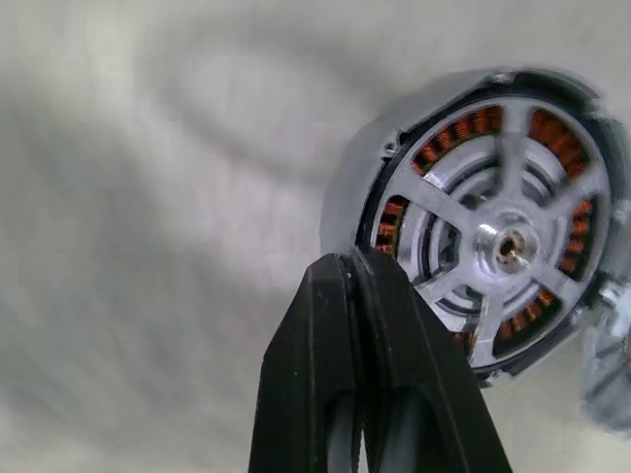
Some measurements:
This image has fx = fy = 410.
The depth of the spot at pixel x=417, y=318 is 7 cm.
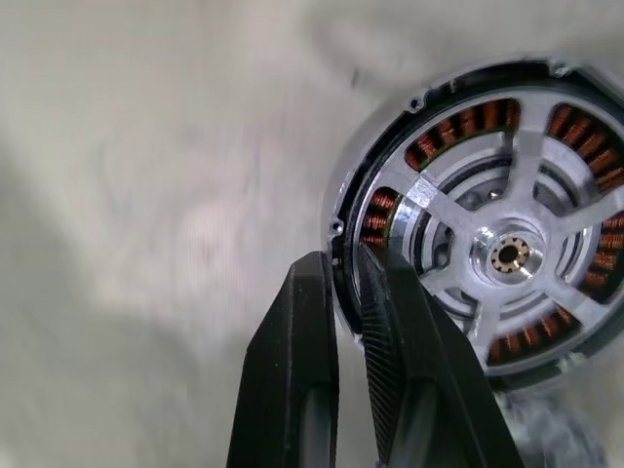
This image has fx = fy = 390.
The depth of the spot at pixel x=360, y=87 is 13 cm.
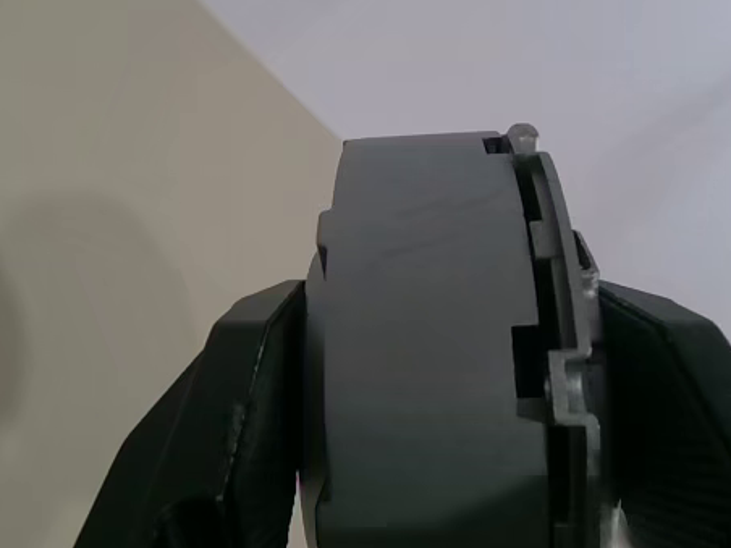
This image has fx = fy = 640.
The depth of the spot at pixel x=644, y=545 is 8 cm.
